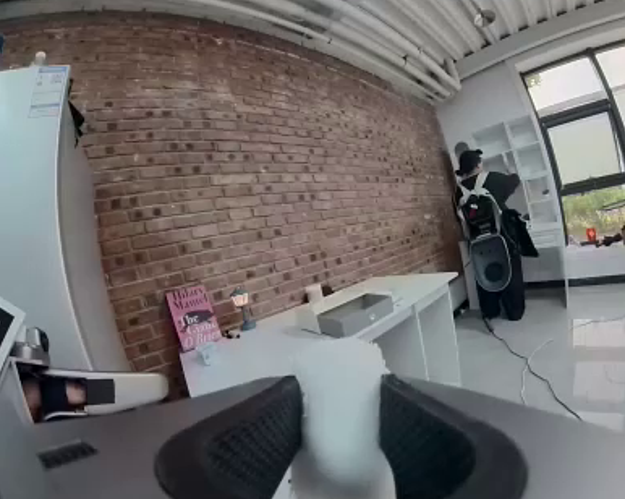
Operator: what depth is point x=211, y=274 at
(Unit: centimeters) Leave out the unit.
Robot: 105.9
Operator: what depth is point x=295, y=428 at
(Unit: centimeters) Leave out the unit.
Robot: 9.7
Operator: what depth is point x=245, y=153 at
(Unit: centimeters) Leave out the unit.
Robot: 122.7
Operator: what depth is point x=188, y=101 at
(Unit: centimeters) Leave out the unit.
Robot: 107.7
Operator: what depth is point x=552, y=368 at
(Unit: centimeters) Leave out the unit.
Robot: 94.9
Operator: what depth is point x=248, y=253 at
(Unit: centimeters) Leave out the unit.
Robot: 116.9
